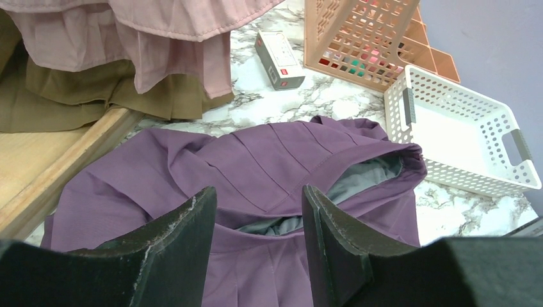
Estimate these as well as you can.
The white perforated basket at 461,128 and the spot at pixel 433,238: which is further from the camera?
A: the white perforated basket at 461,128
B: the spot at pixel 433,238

A

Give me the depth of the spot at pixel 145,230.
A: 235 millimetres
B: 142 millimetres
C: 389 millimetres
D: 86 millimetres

D

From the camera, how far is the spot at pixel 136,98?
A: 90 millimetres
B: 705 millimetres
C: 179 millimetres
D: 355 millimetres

D

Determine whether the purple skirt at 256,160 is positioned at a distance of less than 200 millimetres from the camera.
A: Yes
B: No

B

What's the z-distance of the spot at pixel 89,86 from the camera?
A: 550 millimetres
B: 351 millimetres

B

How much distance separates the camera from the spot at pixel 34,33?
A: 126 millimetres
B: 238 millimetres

B

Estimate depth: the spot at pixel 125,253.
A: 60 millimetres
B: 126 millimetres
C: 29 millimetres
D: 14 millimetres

A

